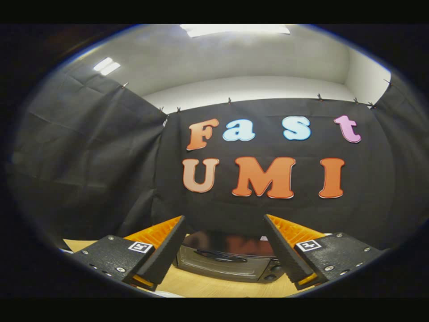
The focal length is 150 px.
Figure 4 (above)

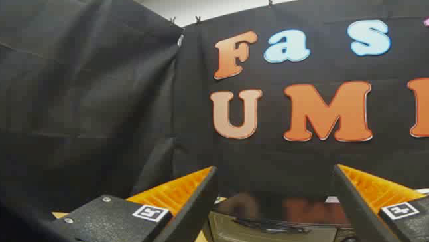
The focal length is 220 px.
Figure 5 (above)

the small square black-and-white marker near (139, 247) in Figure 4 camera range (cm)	7.1
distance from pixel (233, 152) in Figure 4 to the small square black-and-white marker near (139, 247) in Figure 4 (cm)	95.0
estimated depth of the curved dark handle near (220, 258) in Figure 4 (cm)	30.7
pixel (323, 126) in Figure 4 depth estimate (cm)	75.3
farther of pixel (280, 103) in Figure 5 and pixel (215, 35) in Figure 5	pixel (215, 35) in Figure 5
